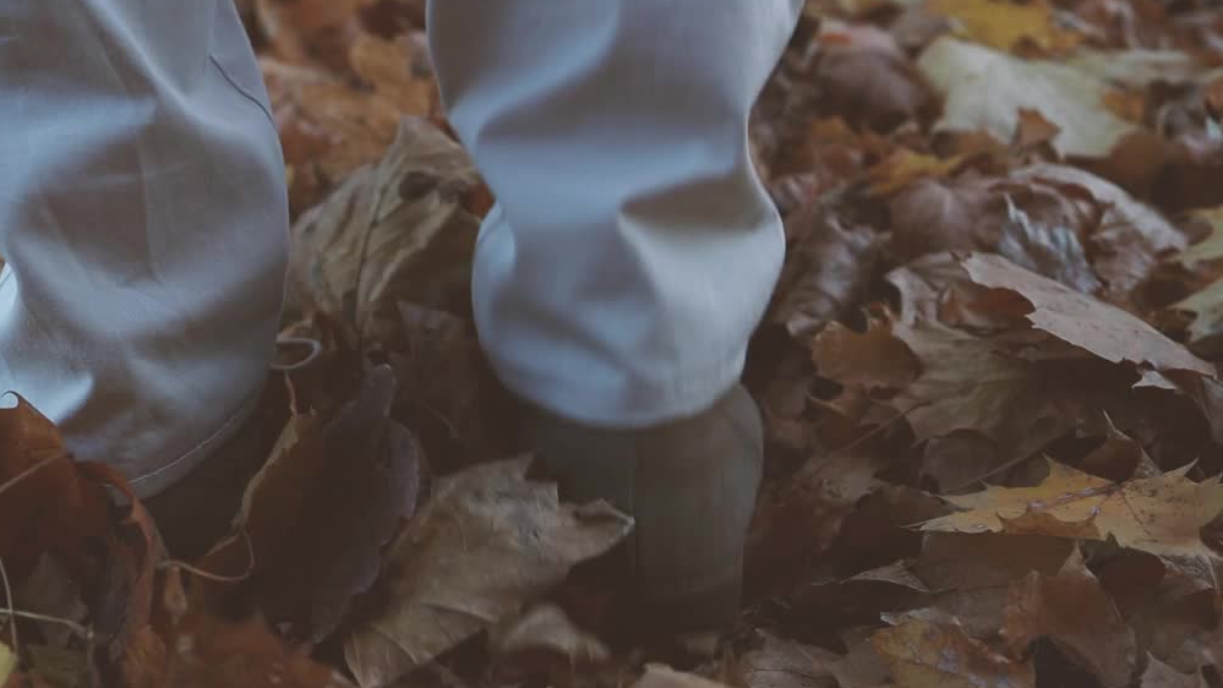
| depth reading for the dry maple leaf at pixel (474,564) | 73.8 centimetres. |
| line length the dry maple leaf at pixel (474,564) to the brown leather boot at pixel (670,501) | 9.1 centimetres. |
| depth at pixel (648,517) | 75.6 centimetres. |
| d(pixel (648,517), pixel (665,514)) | 0.8 centimetres. |
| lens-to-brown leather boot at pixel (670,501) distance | 75.3 centimetres. |
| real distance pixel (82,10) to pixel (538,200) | 19.9 centimetres. |
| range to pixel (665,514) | 75.6 centimetres. |
